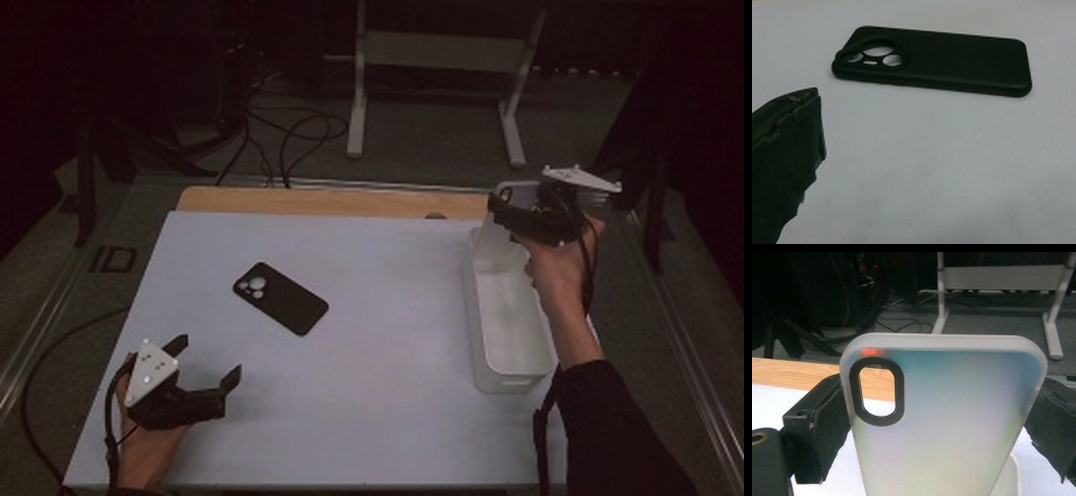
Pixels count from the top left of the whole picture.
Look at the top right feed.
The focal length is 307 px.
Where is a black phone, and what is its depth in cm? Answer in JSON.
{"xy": [935, 61], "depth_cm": 25.9}
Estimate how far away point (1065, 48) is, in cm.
30.2
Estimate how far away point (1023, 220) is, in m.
0.17
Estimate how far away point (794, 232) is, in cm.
15.5
